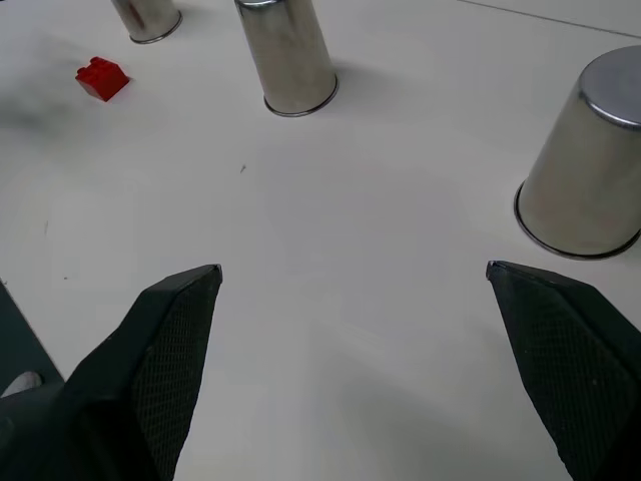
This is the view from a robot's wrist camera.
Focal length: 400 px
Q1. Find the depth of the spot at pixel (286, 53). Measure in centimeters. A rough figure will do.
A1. 25 cm

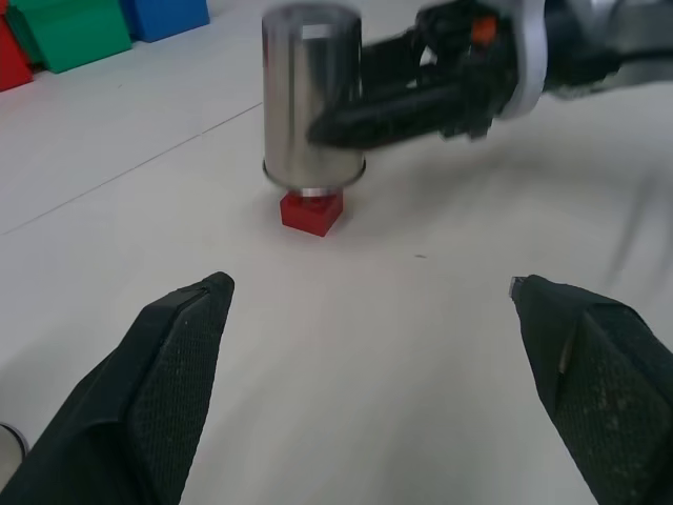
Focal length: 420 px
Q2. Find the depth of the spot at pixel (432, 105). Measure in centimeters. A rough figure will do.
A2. 20 cm

